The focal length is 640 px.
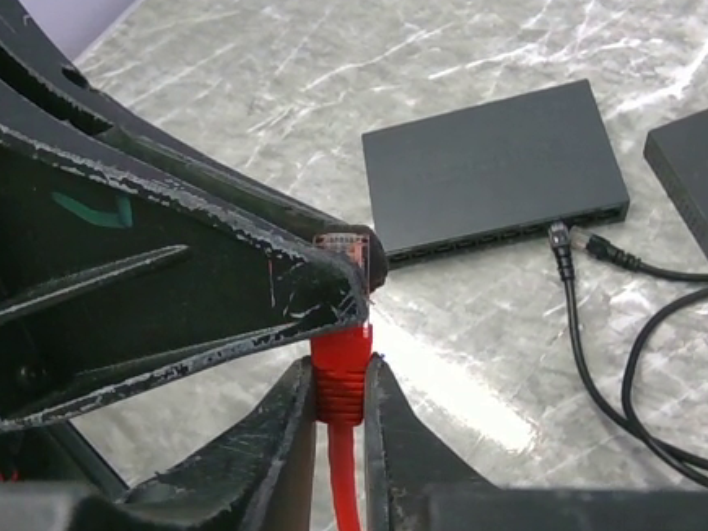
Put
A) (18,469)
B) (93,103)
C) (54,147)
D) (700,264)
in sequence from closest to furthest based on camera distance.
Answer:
1. (54,147)
2. (93,103)
3. (700,264)
4. (18,469)

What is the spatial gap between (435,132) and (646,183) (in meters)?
0.14

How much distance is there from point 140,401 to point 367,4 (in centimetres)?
37.1

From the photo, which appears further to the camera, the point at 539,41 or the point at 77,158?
the point at 539,41

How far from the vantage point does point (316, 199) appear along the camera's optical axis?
47.5cm

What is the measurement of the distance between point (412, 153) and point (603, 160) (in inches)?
4.85

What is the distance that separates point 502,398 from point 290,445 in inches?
12.00

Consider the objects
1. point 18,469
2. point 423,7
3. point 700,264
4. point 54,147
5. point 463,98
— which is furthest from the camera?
point 423,7

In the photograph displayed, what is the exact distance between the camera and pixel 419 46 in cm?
51.8

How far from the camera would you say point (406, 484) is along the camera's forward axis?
77 millimetres

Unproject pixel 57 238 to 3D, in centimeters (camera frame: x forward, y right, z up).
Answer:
(13.0, -6.0, 0.5)

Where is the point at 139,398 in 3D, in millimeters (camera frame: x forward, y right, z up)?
(438, -148, -91)

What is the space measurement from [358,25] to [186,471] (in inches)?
20.29

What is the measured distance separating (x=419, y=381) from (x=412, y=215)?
0.11m

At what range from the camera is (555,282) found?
0.40 meters

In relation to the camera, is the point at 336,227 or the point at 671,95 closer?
the point at 336,227

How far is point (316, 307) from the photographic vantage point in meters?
0.13

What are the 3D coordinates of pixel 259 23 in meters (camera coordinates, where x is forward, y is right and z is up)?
(0.576, -0.083, 0.213)

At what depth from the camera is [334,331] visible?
0.13m

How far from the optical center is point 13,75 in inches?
5.30

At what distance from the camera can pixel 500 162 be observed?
0.42m

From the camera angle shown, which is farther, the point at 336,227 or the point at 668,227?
the point at 668,227

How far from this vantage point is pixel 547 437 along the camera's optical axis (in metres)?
0.36
